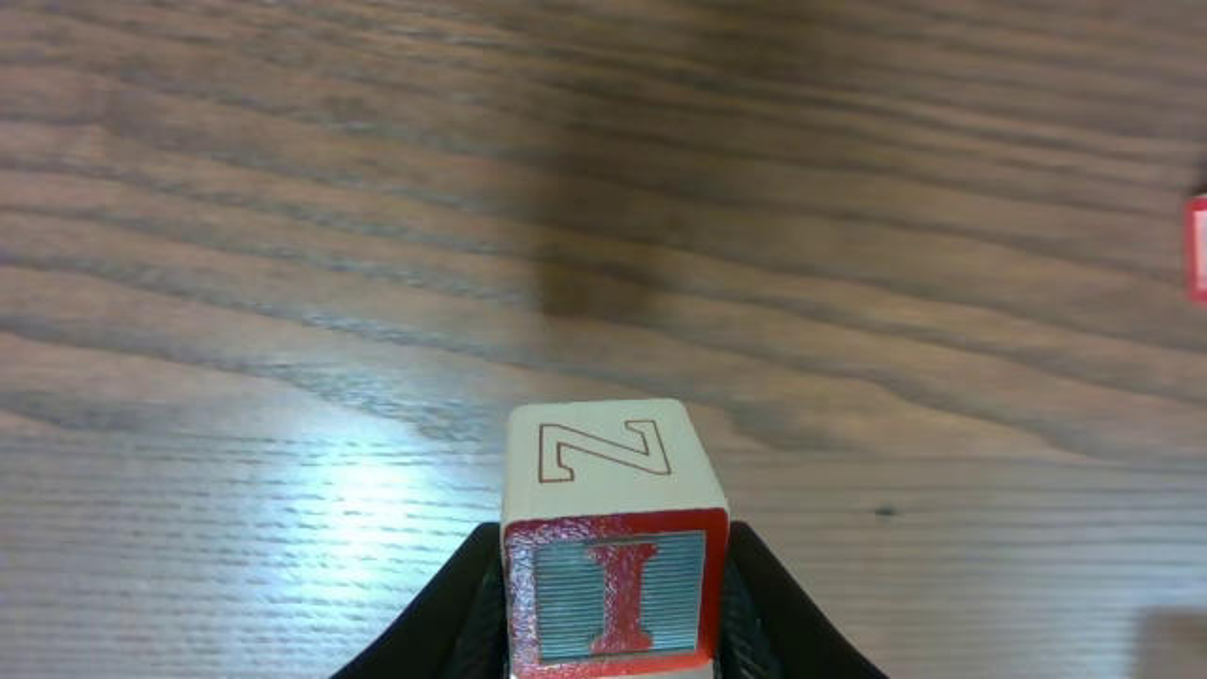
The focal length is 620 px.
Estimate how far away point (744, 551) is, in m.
0.081
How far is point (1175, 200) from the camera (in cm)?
16.8
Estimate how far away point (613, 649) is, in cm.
8.5
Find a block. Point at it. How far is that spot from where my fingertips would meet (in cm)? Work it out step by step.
Where the fingertips would meet: pixel (601, 556), depth ≈ 9.5 cm
Block: pixel (613, 521), depth ≈ 7.9 cm
Ahead = object depth - fingertip depth = 7.9 - 9.5 = -1.6 cm
Right of the fingertips ≈ 0.2 cm
Down from the fingertips ≈ -1.0 cm
Straight-line distance = √(ahead² + right² + down²) = √((-1.6)² + 0.2² + (-1.0)²) = 1.9 cm
